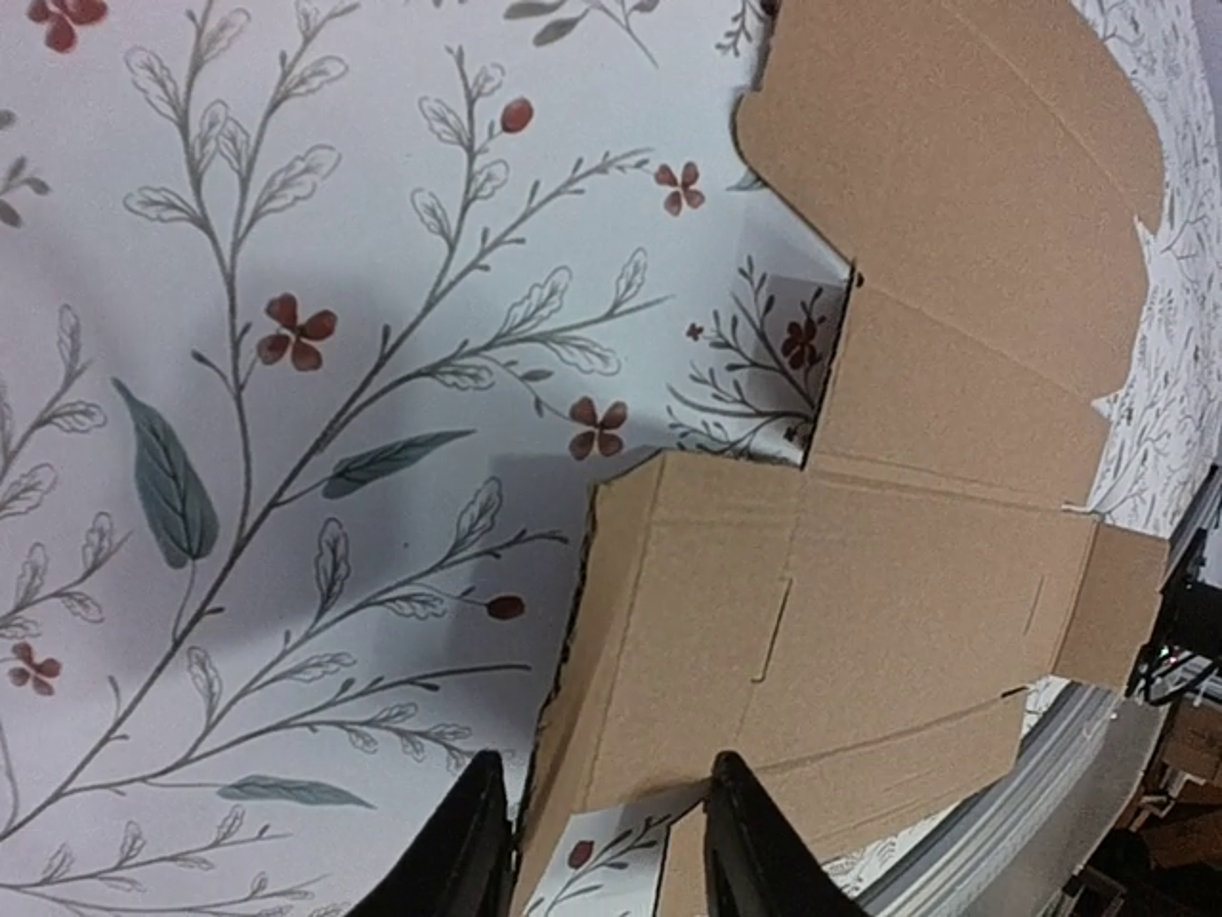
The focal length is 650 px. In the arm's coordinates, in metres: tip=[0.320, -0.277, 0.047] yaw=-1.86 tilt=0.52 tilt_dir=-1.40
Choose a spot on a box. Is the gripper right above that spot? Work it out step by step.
Box: pixel (846, 619)
Where the gripper would land: (506, 650)
Gap right in the picture: about 0.103 m
Gap up in the picture: about -0.017 m, after correcting for the viewing angle (in raw pixels, the point is above the landing spot)
Picture right, in the arm's axes = (cos(yaw), sin(yaw)) = (cos(-1.86), sin(-1.86)) = (-0.285, -0.958)
Picture up, in the arm's axes = (-sin(yaw), cos(yaw)) = (0.958, -0.285)
Move = gap right * picture right + gap up * picture up = 0.103 * (-0.285, -0.958) + (-0.017) * (0.958, -0.285) = (-0.046, -0.094) m
Goal = tip + move = (0.320, -0.277) + (-0.046, -0.094) = (0.274, -0.371) m
Length of the move = sqrt((-0.046)^2 + (-0.094)^2) = 0.105 m
Lined up (within 0.02 m)? 0.105 >= 0.02, so no
